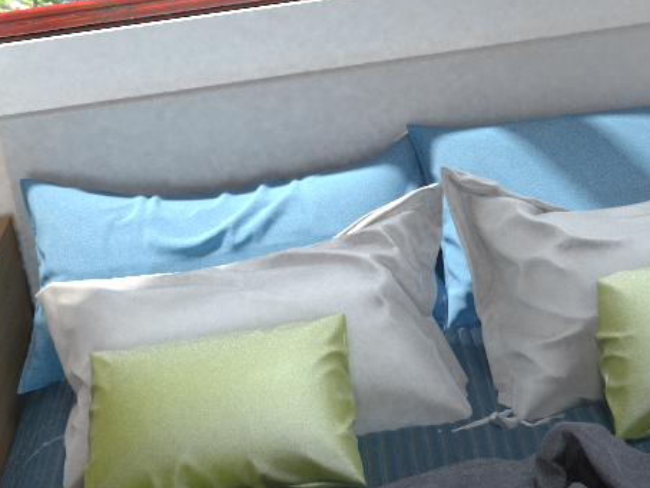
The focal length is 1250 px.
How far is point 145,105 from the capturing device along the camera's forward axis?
274 centimetres

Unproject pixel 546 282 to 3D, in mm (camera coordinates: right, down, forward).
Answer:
(399, 65, 2313)

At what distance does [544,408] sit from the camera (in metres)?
2.28

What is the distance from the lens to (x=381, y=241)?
95.6 inches

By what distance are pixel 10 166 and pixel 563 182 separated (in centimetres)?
121

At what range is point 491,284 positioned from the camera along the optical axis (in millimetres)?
2418

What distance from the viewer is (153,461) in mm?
2145

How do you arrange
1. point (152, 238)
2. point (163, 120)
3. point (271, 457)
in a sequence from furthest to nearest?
point (163, 120)
point (152, 238)
point (271, 457)

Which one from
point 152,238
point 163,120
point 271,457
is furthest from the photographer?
point 163,120

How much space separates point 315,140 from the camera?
2794 mm

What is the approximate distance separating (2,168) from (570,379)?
1.35m

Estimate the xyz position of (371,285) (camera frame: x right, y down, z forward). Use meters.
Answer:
(0.09, 0.07, 2.36)

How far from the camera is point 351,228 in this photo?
2.49 meters

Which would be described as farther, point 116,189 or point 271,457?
point 116,189

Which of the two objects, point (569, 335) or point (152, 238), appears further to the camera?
point (152, 238)

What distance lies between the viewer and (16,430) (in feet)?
9.00

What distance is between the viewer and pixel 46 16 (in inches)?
111

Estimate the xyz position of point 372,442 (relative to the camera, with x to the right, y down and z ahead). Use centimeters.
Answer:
(8, 34, 229)

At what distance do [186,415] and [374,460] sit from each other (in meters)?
0.33

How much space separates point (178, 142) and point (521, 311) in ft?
2.88

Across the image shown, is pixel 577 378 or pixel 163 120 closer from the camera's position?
pixel 577 378

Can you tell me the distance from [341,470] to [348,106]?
0.90 metres

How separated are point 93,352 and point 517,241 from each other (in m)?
0.80
